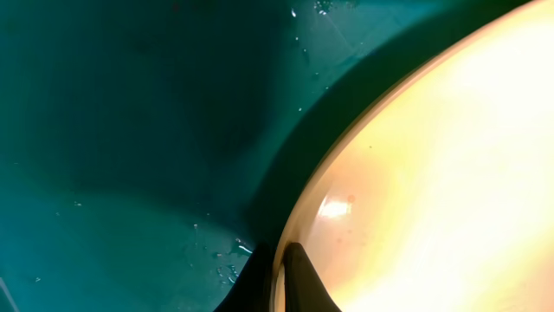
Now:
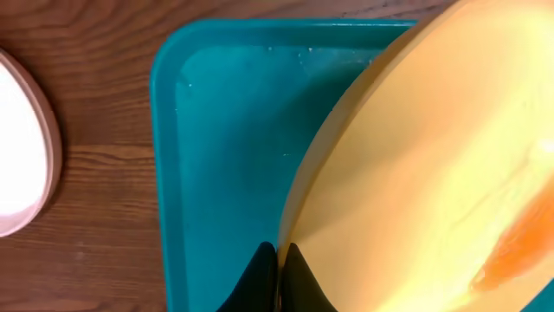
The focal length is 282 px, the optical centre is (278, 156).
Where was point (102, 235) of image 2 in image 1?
out of view
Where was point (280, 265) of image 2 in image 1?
on the gripper
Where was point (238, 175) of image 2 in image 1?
[149, 292]
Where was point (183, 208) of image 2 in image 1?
out of view
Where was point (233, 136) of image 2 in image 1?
[122, 225]
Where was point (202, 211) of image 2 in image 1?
out of view
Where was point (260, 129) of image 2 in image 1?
[189, 208]
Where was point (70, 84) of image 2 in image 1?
out of view
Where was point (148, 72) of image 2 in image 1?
out of view
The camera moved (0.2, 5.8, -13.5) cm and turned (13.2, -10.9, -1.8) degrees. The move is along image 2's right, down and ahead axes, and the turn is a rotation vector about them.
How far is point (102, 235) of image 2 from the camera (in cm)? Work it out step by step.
Same point in image 1: out of view, so can't triangulate
Depth by eye ≈ 26.2 cm
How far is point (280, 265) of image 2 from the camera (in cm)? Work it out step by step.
Same point in image 1: it moves with the camera, so can't triangulate
Depth by eye ≈ 8.0 cm
